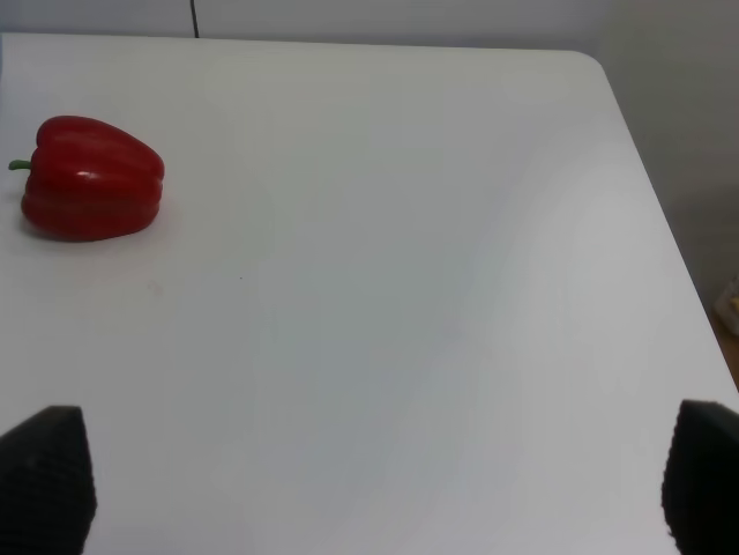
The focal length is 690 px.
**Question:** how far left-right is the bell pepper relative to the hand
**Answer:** Left by 7.1 inches.

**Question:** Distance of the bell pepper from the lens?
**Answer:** 17.9 inches.

